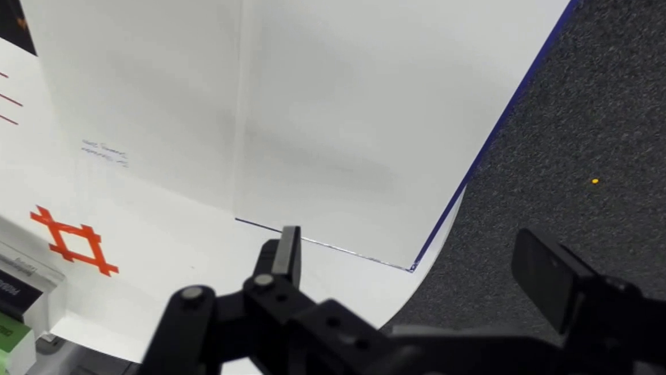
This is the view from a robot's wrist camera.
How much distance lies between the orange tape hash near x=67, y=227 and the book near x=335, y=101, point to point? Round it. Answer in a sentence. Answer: The orange tape hash near x=67, y=227 and the book near x=335, y=101 sit about 46 cm from each other.
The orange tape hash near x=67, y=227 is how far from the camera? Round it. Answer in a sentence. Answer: The orange tape hash near x=67, y=227 lies at roughly 54 cm from the camera.
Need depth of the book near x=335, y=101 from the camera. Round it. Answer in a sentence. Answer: Seen from the camera, the book near x=335, y=101 lies at a depth of 29 cm.
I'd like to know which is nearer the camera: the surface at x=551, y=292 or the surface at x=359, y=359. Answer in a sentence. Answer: Of the surface at x=359, y=359 and the surface at x=551, y=292, the one nearer the lens is the surface at x=359, y=359.
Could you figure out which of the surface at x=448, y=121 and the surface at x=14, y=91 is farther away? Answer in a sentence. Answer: Of the surface at x=448, y=121 and the surface at x=14, y=91, the one with the larger depth is the surface at x=14, y=91.
